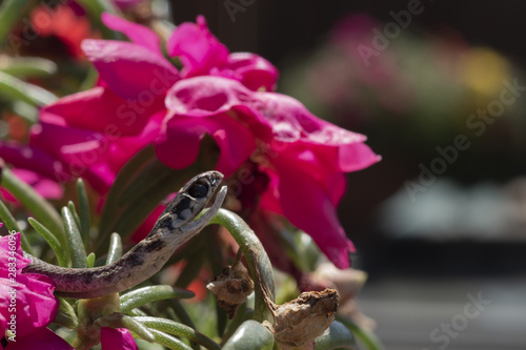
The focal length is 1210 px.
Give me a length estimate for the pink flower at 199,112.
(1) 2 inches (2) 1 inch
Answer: 1
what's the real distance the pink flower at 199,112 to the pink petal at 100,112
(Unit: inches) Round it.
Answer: 1 inch
